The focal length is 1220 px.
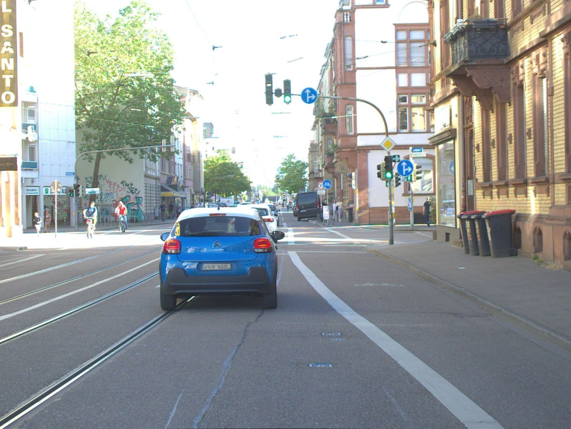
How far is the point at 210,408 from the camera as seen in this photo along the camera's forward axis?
931cm

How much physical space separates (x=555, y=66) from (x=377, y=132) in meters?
50.7

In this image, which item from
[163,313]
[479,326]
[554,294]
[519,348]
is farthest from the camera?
[554,294]

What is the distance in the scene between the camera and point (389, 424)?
8.59 metres

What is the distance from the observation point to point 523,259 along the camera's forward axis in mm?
27545

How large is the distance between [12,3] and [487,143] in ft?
85.0

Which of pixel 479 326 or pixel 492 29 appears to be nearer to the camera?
pixel 479 326

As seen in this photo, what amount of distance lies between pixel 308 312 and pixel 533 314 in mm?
3283

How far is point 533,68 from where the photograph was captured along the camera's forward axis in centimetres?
2752

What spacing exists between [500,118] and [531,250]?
586cm

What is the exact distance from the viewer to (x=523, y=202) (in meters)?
29.2

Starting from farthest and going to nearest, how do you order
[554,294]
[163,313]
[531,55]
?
[531,55] > [554,294] > [163,313]

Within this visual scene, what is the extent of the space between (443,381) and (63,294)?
12093 mm

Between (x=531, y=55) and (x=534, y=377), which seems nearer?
(x=534, y=377)

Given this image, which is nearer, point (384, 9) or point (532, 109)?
point (532, 109)

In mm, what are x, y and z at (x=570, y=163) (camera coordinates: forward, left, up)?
(23646, -5494, 965)

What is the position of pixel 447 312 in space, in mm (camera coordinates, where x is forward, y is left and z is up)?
(17582, -2320, -1401)

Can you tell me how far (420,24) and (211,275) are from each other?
61.3 m

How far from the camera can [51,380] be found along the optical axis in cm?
1089

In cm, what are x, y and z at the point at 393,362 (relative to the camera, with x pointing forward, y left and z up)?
(1204, -106, -144)

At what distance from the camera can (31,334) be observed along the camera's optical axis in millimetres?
14959

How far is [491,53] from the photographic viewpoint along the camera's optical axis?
29111 millimetres

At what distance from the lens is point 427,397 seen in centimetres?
981
